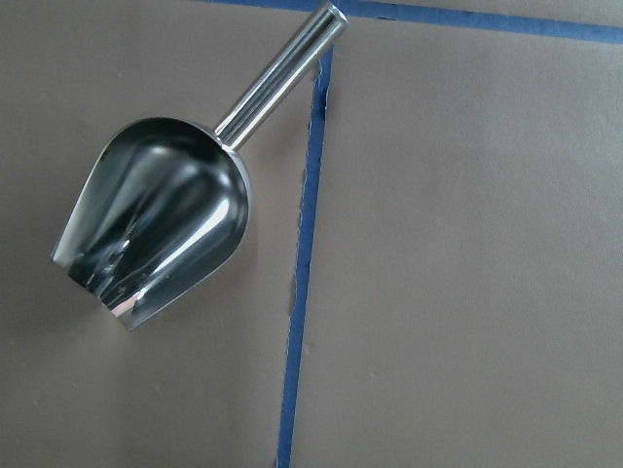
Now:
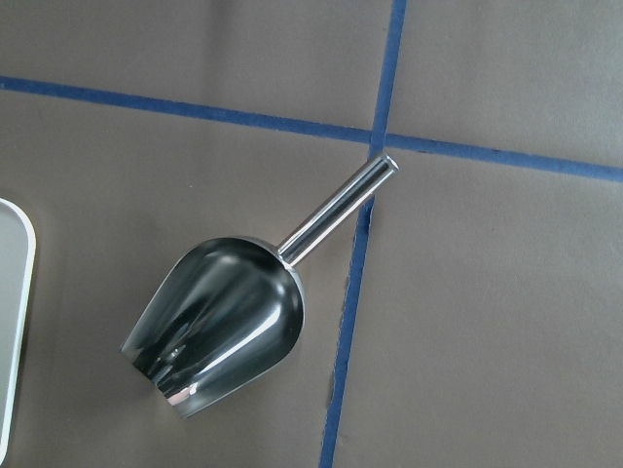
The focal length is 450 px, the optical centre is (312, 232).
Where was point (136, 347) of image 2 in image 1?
[70, 255]
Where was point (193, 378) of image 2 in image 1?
[137, 287]
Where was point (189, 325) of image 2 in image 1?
[126, 226]
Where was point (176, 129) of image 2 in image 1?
[98, 8]
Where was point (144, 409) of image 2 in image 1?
[91, 326]
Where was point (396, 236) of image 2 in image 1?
[357, 119]
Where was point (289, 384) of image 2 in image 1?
[247, 292]
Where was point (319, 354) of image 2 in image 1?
[278, 257]
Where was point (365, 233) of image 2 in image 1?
[321, 118]
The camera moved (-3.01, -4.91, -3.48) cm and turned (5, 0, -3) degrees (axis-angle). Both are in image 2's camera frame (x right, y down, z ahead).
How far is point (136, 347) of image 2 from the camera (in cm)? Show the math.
Match in image 1: (70, 255)
Lens distortion: small
Without the rotation = (70, 255) rotated by (-5, 0, 3) degrees = (66, 282)
Disparity in x = 66 − 136 = -70 px
Pixels from centre = 66 − 312 = -246 px
Depth = (focal length × move right − pixels from centre × move ahead) / disparity = (450 × (-3.01) − (-246) × (-3.48)) / (-70) = (-1354.5 − 856.08) / (-70) = -2210.58 / (-70) = 31.6 cm
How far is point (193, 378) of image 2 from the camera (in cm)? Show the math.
Match in image 1: (137, 287)
Lens distortion: small
Without the rotation = (137, 287) rotated by (-5, 0, 3) degrees = (131, 318)
Disparity in x = 131 − 193 = -62 px
Pixels from centre = 131 − 312 = -181 px
Depth = (focal length × move right − pixels from centre × move ahead) / disparity = (450 × (-3.01) − (-181) × (-3.48)) / (-62) = (-1354.5 − 629.88) / (-62) = -1984.38 / (-62) = 32.0 cm
